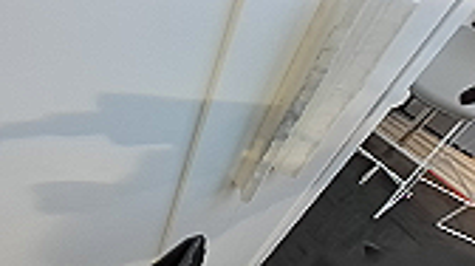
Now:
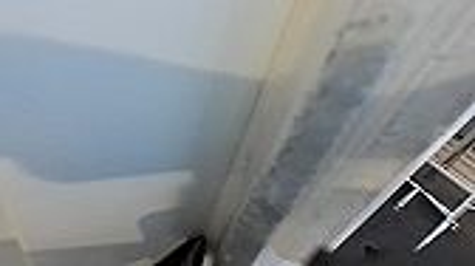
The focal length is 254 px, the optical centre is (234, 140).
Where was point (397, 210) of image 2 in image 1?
[362, 185]
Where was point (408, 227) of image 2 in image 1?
[369, 197]
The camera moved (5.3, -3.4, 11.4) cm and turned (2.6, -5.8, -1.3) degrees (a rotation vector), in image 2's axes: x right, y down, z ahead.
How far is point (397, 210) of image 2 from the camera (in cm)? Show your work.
In image 1: (362, 185)
Lens distortion: small
Without the rotation = (362, 185) rotated by (-2.6, 5.8, 1.3) degrees = (396, 203)
Disparity in y = 203 − 210 = -7 px, too small to triangulate
Estimated depth ≈ 166.5 cm
